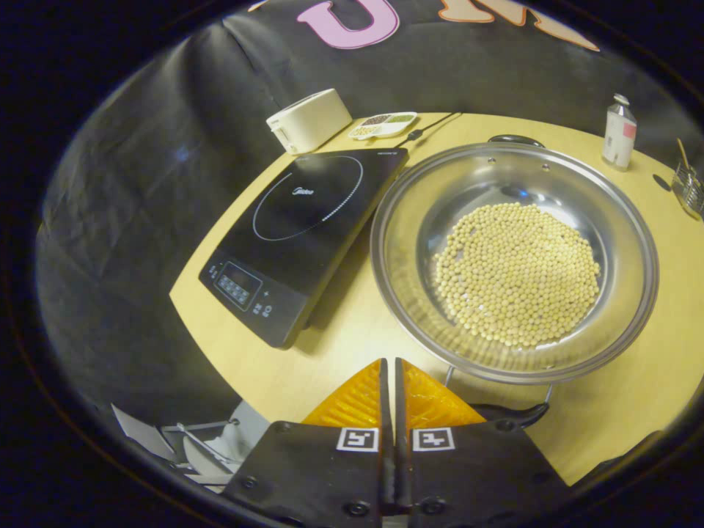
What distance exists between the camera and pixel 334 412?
0.08 metres

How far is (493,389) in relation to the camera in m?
0.14

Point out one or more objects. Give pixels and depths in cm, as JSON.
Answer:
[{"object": "induction cooktop", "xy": [300, 227], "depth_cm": 27.1}, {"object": "steel pot", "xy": [513, 264], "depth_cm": 19.3}]

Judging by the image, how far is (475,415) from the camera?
0.07m

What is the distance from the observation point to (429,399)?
0.288 ft

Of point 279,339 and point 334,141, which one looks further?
point 334,141

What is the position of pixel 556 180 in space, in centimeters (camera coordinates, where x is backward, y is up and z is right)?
(-16.9, 10.9, 21.9)

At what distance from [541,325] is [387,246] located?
159 millimetres

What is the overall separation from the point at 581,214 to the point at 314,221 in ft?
1.02

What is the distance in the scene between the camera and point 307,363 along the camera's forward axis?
224mm

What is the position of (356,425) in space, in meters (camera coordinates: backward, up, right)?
(-0.072, -0.071, -0.001)

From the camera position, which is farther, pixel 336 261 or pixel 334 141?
pixel 334 141

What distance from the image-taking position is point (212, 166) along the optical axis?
0.76 meters

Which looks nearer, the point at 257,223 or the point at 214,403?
the point at 257,223

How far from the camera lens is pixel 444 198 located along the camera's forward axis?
231 mm

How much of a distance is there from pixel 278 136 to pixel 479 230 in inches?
21.32

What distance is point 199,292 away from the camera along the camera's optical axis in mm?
381

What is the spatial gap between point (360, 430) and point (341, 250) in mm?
189
